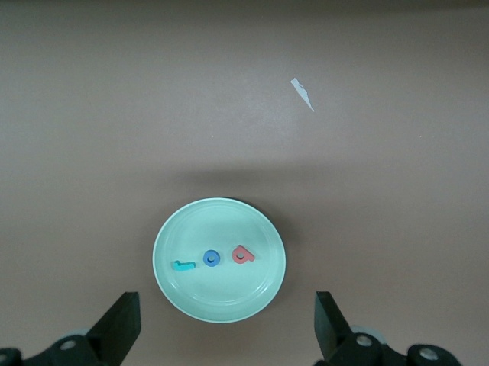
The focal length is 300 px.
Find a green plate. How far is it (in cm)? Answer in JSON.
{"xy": [228, 291], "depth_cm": 47.2}
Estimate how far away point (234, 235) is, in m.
0.457
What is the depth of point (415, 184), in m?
0.443
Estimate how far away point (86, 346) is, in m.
0.103
